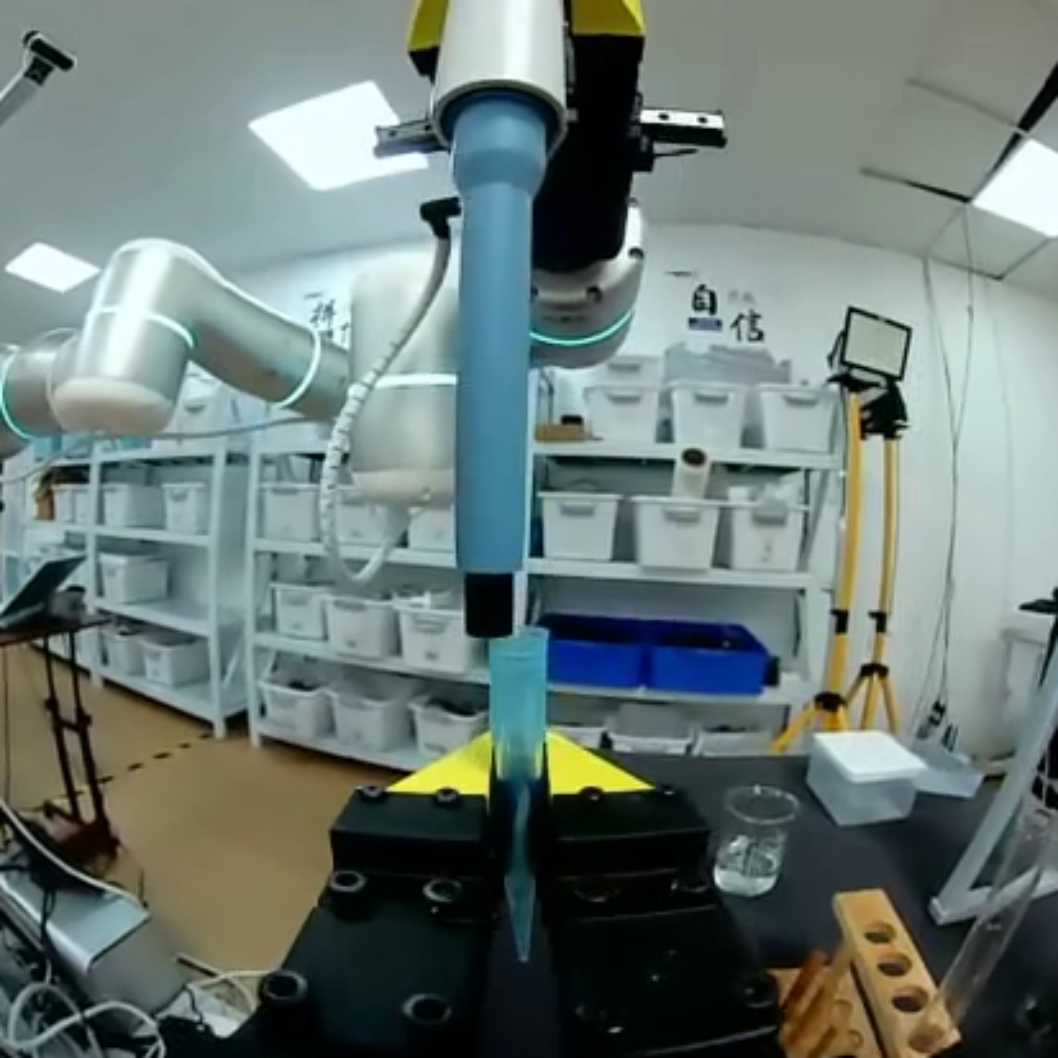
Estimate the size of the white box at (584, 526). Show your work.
Actual size ≈ 24.3 cm
Endpoints: (544, 526), (613, 526)
Apparent size = 613 - 544 = 69 px
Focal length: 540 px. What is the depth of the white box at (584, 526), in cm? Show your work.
Depth = focal length × actual size / apparent size = 540 × 24.3 / 69 = 190.2 cm
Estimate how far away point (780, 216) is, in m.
2.044
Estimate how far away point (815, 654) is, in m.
2.063
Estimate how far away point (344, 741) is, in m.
2.087
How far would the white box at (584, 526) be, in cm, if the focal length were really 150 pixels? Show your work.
Depth = focal length × actual size / apparent size = 150 × 24.3 / 69 = 52.8 cm
